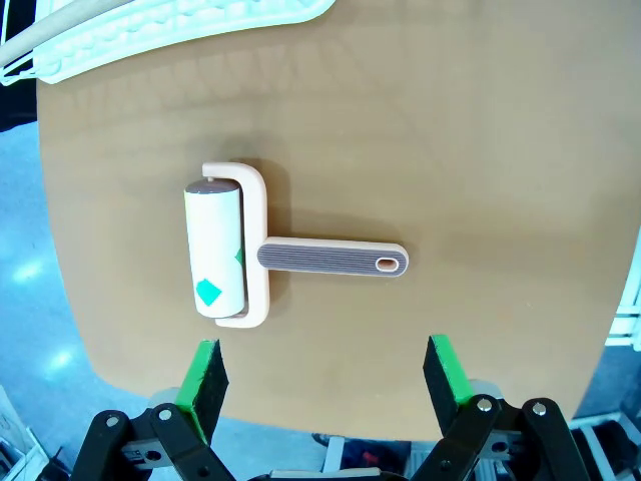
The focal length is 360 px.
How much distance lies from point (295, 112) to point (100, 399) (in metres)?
2.021

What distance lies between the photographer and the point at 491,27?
210 mm

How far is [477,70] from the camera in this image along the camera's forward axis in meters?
0.224

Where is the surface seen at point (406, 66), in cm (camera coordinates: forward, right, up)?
(23.3, 6.1, 12.8)

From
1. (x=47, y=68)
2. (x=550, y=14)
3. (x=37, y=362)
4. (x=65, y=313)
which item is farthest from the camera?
(x=37, y=362)

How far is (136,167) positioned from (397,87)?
0.763ft

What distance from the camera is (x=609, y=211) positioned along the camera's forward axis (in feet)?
0.760

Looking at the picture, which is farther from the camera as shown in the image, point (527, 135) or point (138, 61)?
point (138, 61)

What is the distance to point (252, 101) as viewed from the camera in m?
0.261

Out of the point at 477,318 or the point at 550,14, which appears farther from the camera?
the point at 477,318

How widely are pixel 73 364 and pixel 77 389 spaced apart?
20.7 centimetres

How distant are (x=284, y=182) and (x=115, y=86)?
7.37 inches

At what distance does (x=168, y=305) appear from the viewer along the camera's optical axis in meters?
0.339

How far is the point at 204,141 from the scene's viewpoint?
0.278 metres

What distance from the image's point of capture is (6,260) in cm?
144.0

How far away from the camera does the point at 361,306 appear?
0.988 feet

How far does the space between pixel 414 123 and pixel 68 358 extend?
204.3 centimetres

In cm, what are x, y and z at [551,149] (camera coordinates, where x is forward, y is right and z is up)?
(23.0, 17.6, 7.3)

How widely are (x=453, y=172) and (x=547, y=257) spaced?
10.8cm

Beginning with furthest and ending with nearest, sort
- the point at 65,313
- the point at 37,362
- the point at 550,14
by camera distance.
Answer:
the point at 37,362 > the point at 65,313 > the point at 550,14

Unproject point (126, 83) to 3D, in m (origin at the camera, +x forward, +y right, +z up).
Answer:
(0.271, -0.173, 0.146)

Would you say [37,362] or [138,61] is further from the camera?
[37,362]

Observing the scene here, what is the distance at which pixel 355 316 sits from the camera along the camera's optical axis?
30.5 cm
